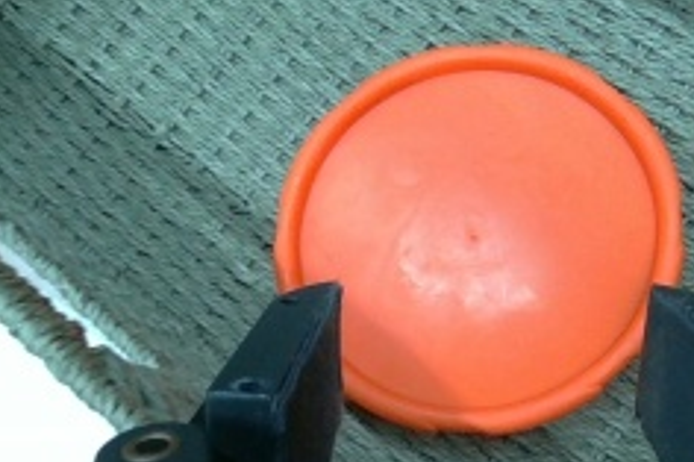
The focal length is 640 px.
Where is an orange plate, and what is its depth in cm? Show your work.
Position in the image: (483, 189)
Edge pixels: (380, 72), (589, 399)
Size in the image = sqrt((589 - 380)^2 + (399 - 72)^2) = 388 px
Real size ≈ 14.7 cm
Depth = focal length * real size / size in the image = 640 * 14.7 / 388 = 24.2 cm
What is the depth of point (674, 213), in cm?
22.5
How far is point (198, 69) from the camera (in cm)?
28.9
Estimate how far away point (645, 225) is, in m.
0.228
